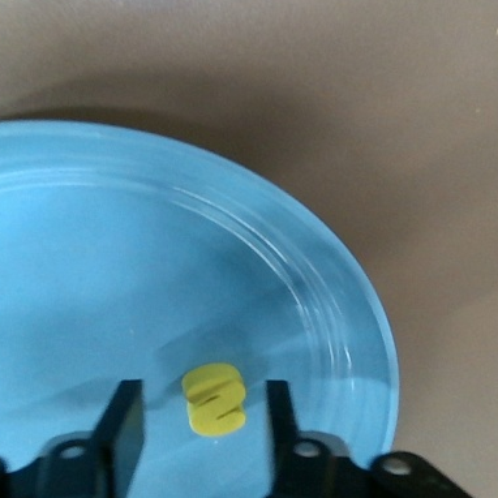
### Tell me the end-effector-frame translation to the blue plate at x=9, y=269.
1. right 5.5 centimeters / down 4.9 centimeters / back 1.4 centimeters 2. right 5.5 centimeters / up 4.9 centimeters / back 1.4 centimeters 3. left 5.5 centimeters / down 4.9 centimeters / back 1.4 centimeters 4. left 5.5 centimeters / up 4.9 centimeters / back 1.4 centimeters
4.

